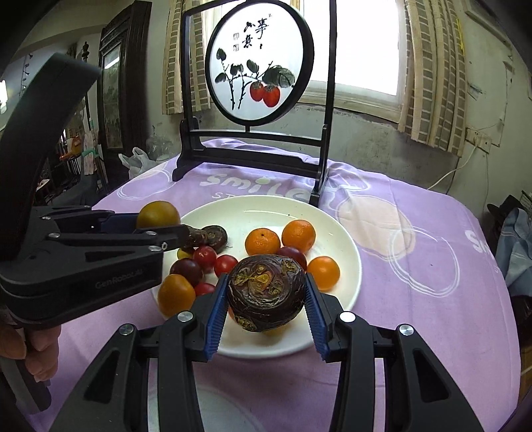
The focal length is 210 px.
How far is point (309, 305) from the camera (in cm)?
10.0
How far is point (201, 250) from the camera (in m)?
0.232
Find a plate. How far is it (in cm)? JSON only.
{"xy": [244, 213], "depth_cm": 33.1}
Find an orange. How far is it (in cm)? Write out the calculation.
Location: (298, 234)
Edges: (284, 228), (314, 241)
Apparent size = sqrt((314 - 284)^2 + (241 - 228)^2) = 33 px
True size ≈ 4.2 cm
Distance from the camera = focal length * true size / apparent size = 210 * 4.2 / 33 = 26.7 cm
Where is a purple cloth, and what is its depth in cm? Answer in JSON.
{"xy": [431, 273], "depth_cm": 23.0}
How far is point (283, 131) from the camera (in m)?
1.005
